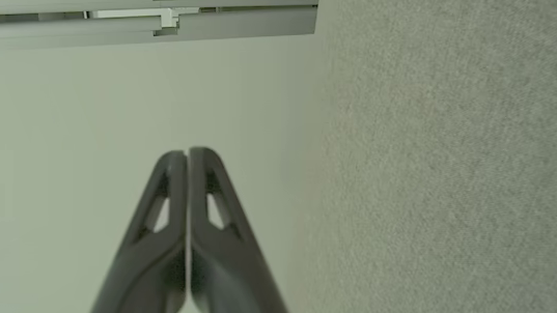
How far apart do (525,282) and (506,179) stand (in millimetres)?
37

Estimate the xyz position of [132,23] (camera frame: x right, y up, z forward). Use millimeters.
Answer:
(-204, 189, 694)

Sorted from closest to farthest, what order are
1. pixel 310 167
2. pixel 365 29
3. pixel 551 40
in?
pixel 551 40
pixel 365 29
pixel 310 167

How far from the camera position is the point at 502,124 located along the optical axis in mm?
210

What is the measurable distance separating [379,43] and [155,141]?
573 mm

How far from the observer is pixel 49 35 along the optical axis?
0.67 metres

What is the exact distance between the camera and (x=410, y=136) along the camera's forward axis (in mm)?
273

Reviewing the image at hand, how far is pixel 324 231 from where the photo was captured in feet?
1.37

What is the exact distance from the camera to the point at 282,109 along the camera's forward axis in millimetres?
835

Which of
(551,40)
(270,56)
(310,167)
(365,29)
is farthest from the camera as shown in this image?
(270,56)

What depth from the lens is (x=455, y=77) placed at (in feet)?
0.77

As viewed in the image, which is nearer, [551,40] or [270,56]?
[551,40]

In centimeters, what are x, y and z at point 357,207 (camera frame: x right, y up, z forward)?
(4.8, -3.2, 34.2)

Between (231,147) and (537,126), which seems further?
(231,147)

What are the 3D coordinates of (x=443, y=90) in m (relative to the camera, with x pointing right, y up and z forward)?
(0.070, 0.029, 0.241)

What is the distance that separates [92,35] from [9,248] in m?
0.44

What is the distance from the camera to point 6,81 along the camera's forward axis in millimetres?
688

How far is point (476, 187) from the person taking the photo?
22.7cm

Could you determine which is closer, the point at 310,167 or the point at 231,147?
the point at 310,167

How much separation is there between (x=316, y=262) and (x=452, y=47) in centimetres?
25.0

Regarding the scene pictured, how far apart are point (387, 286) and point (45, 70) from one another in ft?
1.92

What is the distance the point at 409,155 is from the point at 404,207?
29 mm

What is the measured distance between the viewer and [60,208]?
0.84 metres
